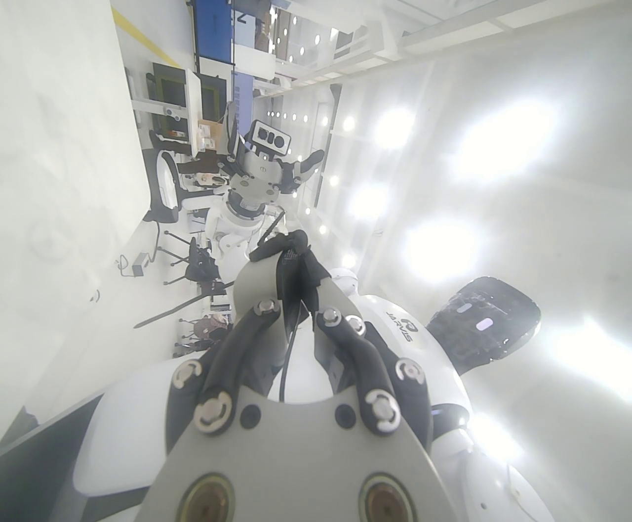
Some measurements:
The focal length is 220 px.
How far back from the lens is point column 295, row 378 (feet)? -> Around 1.2 ft
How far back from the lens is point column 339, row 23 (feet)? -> Around 13.5 ft
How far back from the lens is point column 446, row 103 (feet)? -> Around 10.3 ft
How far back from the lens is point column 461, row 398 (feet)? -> Around 1.3 ft
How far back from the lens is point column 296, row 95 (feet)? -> Around 20.8 ft
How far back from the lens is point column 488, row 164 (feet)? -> Around 8.8 ft
